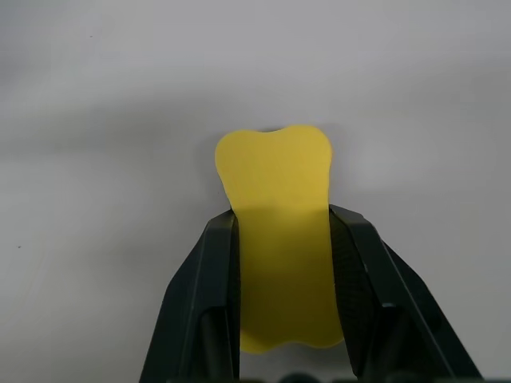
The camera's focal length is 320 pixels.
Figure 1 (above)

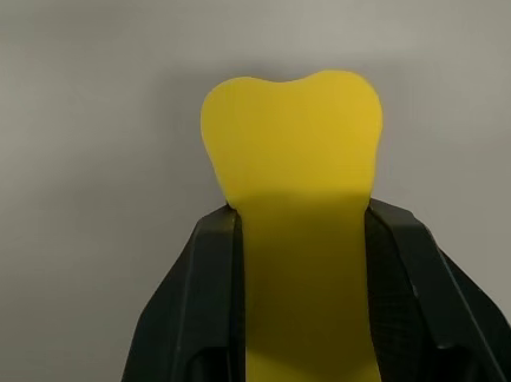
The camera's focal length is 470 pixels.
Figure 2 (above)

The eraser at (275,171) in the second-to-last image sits 93 millimeters from the camera.
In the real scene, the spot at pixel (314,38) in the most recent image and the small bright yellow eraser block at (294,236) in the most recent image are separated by 66 millimeters, point to point.
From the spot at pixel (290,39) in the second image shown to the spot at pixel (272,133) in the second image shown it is 50 millimeters.
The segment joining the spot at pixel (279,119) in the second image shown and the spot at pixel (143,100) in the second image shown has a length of 49 millimeters.
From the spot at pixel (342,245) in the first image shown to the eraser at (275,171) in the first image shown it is 29 millimeters.
